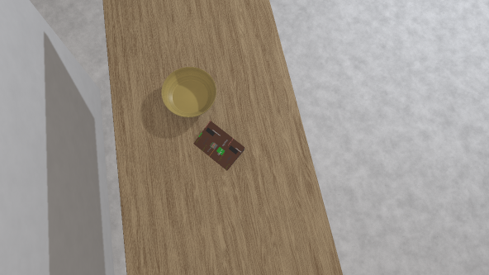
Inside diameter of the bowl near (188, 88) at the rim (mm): 162
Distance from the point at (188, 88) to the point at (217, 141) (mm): 198
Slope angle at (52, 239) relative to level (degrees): 90
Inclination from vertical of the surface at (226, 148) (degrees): 68
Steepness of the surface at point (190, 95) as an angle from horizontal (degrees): 0
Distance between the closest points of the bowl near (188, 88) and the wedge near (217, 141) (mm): 28
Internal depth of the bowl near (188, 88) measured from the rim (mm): 37
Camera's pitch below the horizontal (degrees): 72
